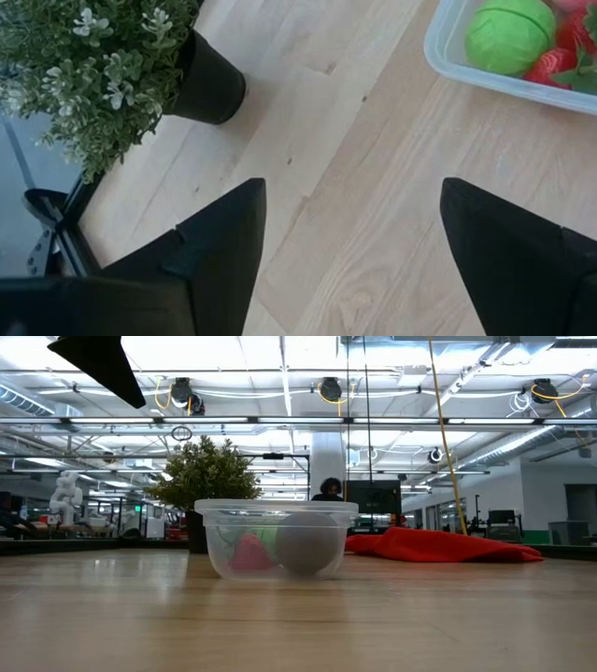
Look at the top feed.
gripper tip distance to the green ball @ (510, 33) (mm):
173
